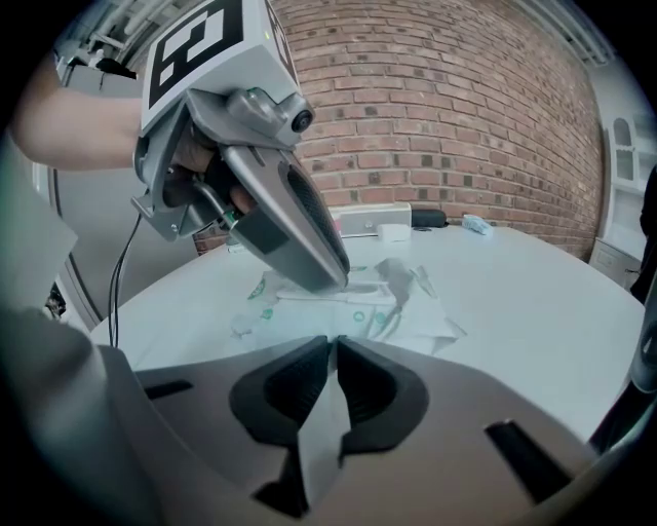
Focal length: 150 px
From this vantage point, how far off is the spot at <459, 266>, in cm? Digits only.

22

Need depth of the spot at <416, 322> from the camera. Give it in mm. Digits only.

95

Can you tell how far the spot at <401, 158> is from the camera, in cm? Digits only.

44

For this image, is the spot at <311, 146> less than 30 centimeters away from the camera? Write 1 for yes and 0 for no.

0

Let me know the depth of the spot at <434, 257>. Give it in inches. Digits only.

10

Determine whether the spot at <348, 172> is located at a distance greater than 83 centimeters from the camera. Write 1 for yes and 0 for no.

0

